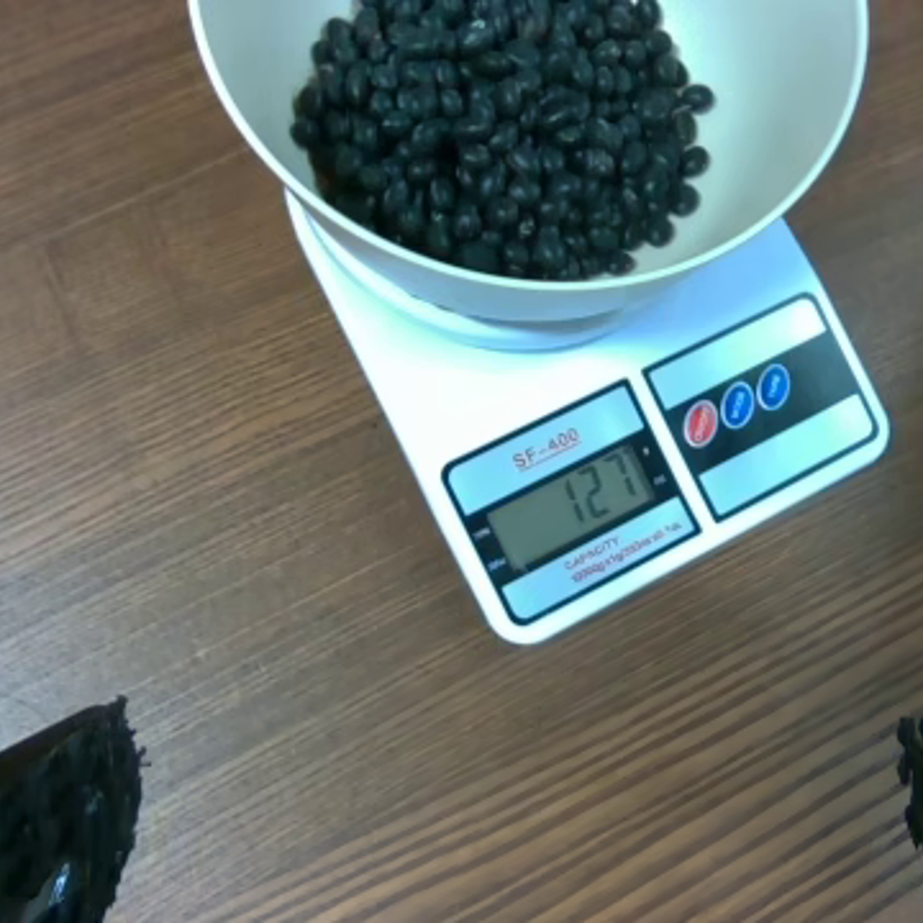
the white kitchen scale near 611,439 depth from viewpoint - 268 millimetres
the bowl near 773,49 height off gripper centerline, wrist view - up by 74 millimetres
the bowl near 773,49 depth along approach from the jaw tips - 204 millimetres
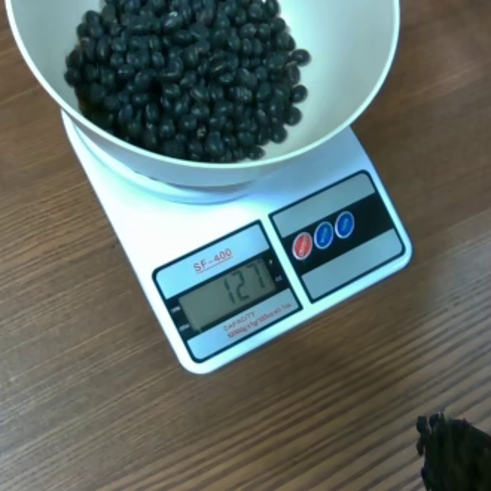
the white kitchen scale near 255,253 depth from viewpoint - 268 millimetres
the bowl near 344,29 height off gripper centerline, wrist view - up by 74 millimetres
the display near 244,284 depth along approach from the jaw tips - 165 millimetres
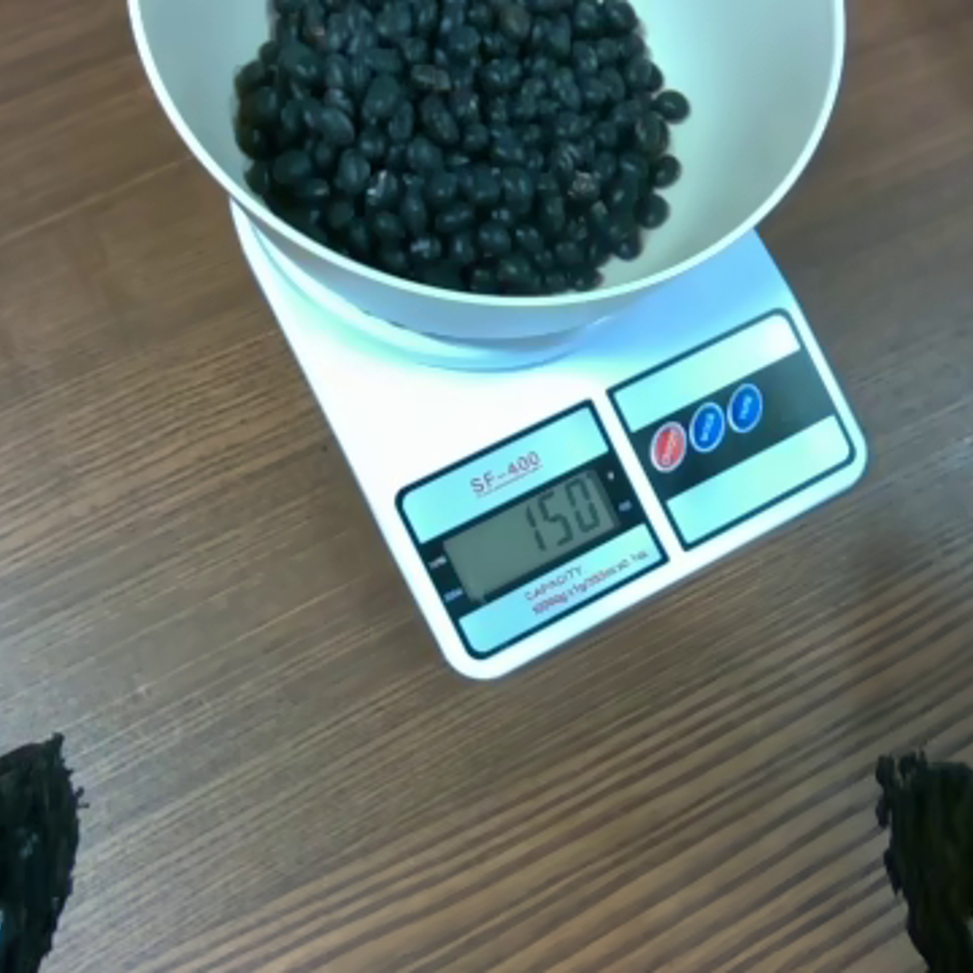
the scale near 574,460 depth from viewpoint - 268 millimetres
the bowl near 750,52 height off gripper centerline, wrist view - up by 74 millimetres
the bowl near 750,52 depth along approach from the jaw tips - 201 millimetres
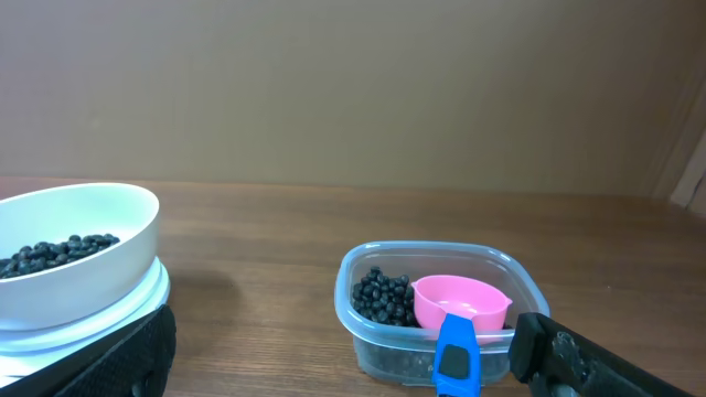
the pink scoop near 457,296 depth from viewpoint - 321 millimetres
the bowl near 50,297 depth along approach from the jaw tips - 127 millimetres
